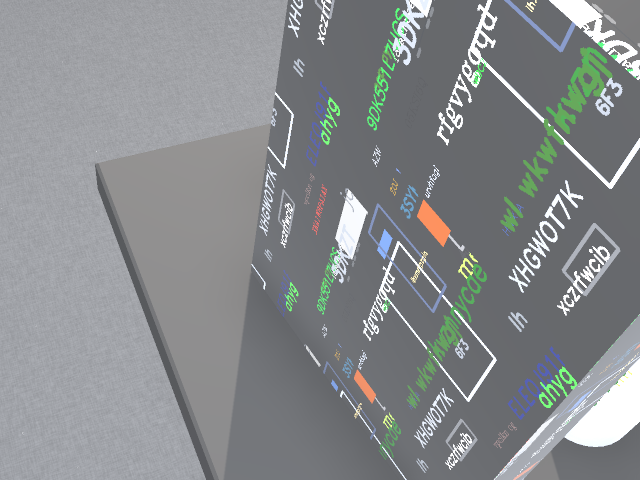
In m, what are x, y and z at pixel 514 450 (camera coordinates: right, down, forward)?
(0.078, 0.085, 0.340)

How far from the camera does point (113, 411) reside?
3.789ft

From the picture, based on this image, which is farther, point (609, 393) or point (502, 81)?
point (609, 393)

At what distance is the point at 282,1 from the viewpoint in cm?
170.1

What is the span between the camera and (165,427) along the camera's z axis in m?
1.152

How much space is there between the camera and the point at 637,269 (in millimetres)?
244

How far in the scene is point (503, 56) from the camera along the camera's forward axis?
0.255 metres

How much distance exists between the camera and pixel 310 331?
18.54 inches

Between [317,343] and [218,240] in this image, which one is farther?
[218,240]

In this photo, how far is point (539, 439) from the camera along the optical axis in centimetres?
35.0

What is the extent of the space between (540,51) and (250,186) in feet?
1.078

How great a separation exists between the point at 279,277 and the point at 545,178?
0.239 meters

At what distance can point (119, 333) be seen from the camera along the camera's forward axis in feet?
4.016

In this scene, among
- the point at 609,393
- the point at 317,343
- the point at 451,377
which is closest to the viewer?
the point at 451,377

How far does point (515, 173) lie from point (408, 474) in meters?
0.219

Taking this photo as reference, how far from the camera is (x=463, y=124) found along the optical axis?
0.284 meters

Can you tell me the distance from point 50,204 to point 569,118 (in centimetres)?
120.3

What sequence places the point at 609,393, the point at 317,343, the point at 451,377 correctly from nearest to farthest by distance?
the point at 451,377 → the point at 609,393 → the point at 317,343

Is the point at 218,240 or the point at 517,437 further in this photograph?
the point at 218,240

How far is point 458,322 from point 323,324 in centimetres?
12.7

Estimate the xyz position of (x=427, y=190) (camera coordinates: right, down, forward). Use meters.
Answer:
(0.040, -0.019, 0.318)

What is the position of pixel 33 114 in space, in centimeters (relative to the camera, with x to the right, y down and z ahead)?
(-48.7, -21.4, 143.9)

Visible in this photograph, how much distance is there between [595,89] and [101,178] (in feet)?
1.235
